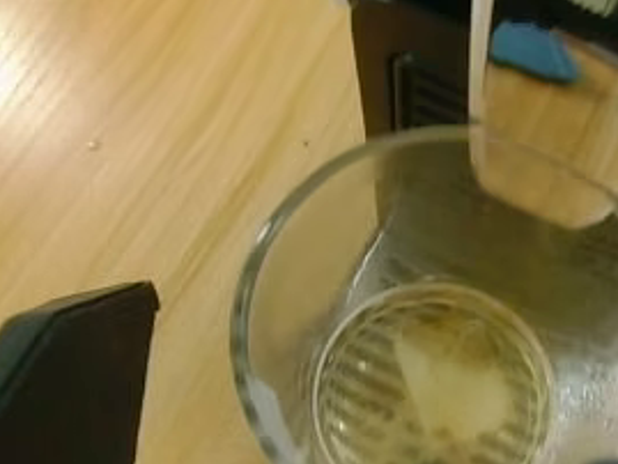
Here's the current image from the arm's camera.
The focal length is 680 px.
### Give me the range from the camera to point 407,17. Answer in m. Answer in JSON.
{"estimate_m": 0.112}

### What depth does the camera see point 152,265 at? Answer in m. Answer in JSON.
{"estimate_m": 0.236}

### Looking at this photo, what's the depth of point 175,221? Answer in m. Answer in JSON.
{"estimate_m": 0.243}

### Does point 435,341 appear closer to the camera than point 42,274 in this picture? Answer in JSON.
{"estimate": true}

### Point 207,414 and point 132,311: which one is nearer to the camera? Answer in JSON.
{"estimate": "point 132,311"}

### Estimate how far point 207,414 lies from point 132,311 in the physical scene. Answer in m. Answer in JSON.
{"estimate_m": 0.104}

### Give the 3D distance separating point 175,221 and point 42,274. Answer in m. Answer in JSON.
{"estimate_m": 0.045}

